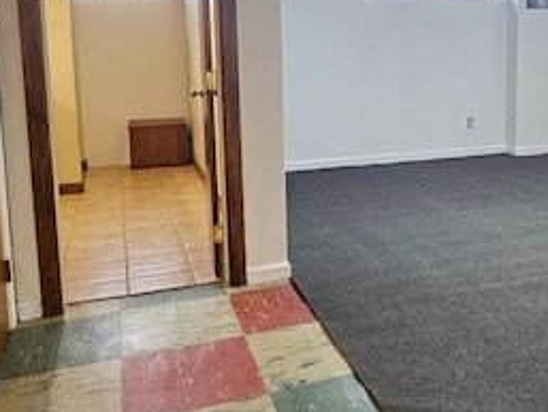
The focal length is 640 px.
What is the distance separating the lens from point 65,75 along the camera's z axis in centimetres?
635

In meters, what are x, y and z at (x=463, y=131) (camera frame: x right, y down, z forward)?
(2.10, -0.82, 6.78)

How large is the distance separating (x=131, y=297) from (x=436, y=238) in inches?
74.4

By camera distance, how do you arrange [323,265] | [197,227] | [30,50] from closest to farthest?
1. [30,50]
2. [323,265]
3. [197,227]

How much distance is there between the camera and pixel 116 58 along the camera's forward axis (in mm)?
7056

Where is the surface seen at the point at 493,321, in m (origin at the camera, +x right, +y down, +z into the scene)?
(1.04, 0.54, 2.96)

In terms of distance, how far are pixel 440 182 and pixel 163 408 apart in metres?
3.80

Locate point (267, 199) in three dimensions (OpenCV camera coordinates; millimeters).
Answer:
(-11, -46, 3471)

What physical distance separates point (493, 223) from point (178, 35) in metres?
4.19

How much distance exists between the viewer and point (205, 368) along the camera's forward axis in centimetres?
279

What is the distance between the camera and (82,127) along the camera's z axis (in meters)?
7.12

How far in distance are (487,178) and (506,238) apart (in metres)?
1.79

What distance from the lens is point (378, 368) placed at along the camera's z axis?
265cm

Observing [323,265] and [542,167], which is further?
[542,167]

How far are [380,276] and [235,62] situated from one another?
4.61ft

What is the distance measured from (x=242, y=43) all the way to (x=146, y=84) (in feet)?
13.6

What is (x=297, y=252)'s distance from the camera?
13.4 feet

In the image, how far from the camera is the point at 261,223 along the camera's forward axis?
350 centimetres

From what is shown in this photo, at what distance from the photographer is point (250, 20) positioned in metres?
3.21

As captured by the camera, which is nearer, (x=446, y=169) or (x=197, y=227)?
(x=197, y=227)

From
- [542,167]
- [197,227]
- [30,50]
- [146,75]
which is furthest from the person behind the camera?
[146,75]

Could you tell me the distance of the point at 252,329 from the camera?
3.08 metres

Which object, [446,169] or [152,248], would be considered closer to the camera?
[152,248]
